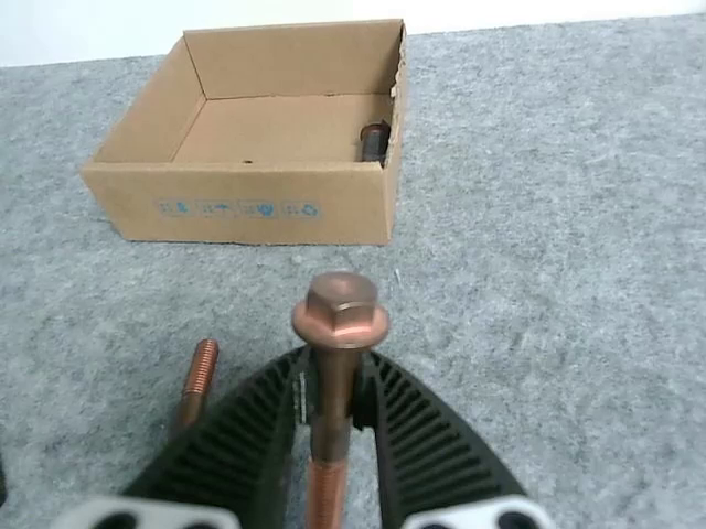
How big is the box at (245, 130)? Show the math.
Actual size ≈ 15.6 cm
Edges: (113, 129), (401, 132)
Apparent size = √((401 - 113)² + (132 - 129)²) = 288 px
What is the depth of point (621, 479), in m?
0.173
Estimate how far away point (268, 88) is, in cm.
35.9
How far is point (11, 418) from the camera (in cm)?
21.5
